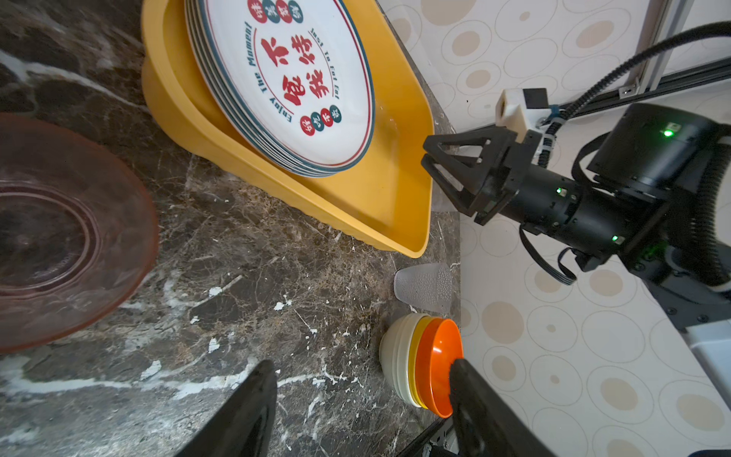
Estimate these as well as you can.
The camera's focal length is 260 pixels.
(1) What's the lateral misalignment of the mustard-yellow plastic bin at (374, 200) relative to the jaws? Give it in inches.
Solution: right: 0.9
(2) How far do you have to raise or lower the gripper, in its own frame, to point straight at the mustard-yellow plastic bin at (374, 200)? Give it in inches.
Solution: down: 2.1
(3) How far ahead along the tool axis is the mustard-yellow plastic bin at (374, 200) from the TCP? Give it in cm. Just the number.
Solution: 31.0
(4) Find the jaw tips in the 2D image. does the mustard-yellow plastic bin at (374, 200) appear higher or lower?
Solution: higher
